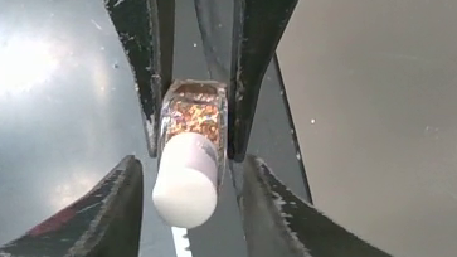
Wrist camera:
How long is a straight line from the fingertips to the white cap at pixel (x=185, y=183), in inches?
about 1.3 in
